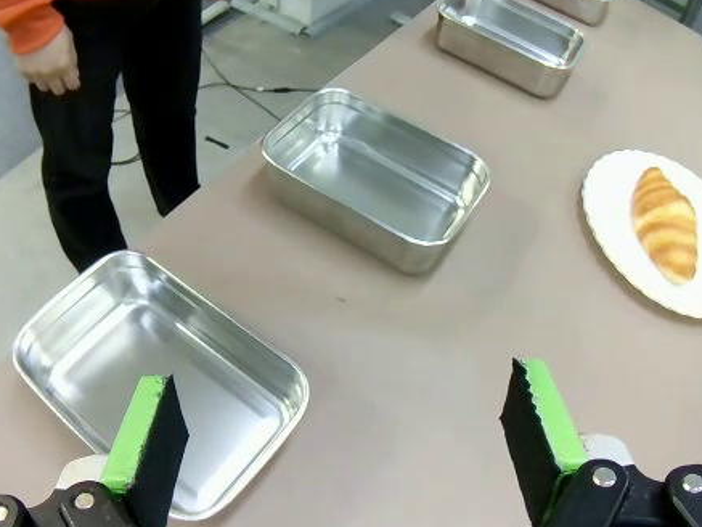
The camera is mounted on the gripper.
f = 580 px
Find the bread and give the pixel. Don't guess: give 'not visible' if it isn't shown. Answer: (665, 222)
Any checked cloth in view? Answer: No.
Point (325, 351) vs point (24, 192): is the first one nearer the camera? Answer: Yes.
Is point (84, 376) in front of point (561, 474), as seen from the camera? Answer: No.
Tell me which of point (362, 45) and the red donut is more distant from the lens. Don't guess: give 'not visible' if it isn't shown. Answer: not visible
